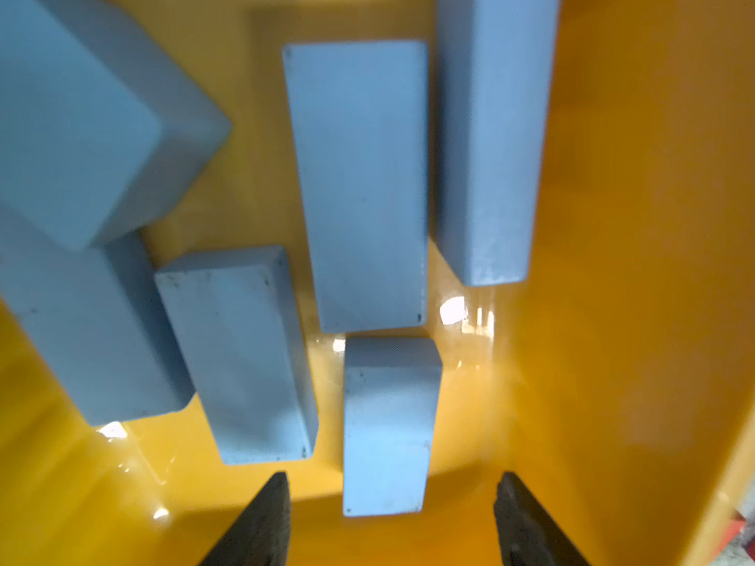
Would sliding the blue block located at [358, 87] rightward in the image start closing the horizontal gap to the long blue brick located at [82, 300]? no
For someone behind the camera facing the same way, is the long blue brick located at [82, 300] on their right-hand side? no
